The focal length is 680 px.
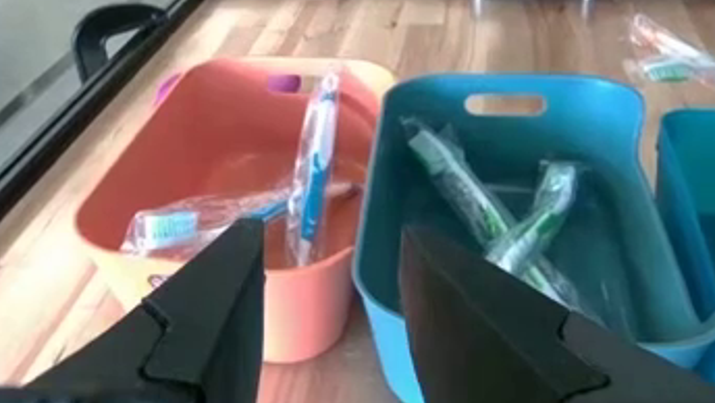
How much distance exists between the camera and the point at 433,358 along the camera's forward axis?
0.306 ft

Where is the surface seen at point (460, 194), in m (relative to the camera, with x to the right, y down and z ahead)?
(0.058, -0.005, 0.403)

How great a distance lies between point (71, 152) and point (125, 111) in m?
0.069

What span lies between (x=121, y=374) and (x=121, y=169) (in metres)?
0.337

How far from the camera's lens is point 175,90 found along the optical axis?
1.440 feet

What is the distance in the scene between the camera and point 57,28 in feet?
10.486

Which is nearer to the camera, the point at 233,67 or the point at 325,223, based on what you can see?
the point at 325,223

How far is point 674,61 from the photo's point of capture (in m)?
0.584

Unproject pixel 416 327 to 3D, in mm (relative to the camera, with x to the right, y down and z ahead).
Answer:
(8, 18, 99)

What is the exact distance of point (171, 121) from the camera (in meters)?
0.433

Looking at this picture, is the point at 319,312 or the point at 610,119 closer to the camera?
the point at 319,312

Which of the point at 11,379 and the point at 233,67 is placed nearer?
the point at 11,379

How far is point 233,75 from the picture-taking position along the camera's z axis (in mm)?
464

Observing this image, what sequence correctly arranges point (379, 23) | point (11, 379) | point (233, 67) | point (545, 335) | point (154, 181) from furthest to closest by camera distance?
point (379, 23), point (233, 67), point (154, 181), point (11, 379), point (545, 335)

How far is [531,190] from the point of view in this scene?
45.6 centimetres

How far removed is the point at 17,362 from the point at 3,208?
15.1cm

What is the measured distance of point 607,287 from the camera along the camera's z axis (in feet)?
1.271

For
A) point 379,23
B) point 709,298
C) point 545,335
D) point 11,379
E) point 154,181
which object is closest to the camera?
point 545,335

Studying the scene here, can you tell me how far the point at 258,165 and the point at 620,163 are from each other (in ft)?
0.769

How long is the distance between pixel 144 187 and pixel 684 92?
1.374 feet

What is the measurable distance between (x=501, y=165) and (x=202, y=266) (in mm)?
387

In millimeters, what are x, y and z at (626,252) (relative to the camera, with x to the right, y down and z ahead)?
(147, 27, 396)

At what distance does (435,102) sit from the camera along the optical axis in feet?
1.422
